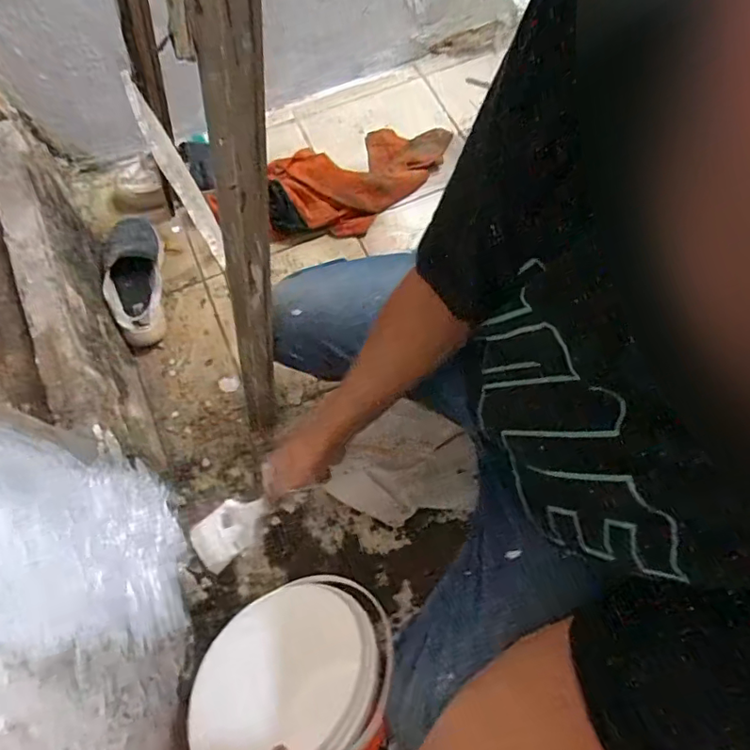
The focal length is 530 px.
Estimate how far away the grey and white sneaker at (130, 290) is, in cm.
96.8
